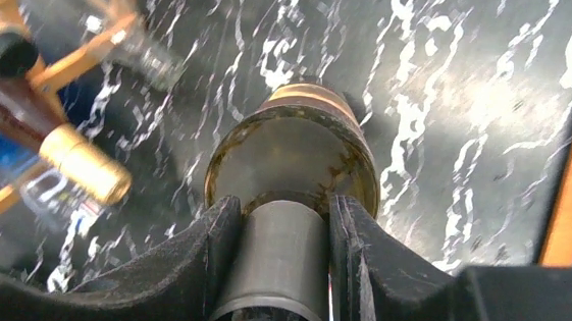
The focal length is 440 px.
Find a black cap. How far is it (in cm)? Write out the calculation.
Position in the image: (8, 56)
Edges: (8, 32), (8, 76)
Size in pixels = 76 - 32 = 44 px
Actual size ~ 2.5 cm
Distance = focal length * actual size / size in pixels = 440 * 2.5 / 44 = 25.0 cm
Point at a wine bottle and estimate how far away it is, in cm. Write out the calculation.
Position in the image: (2, 100)
Edges: (4, 134), (31, 88)
Size in pixels = sqrt((31 - 4)**2 + (134 - 88)**2) = 53 px
Actual size ~ 3.8 cm
Distance = focal length * actual size / size in pixels = 440 * 3.8 / 53 = 31.5 cm
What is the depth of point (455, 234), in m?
0.378
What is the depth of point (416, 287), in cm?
7.1
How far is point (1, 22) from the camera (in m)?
0.241
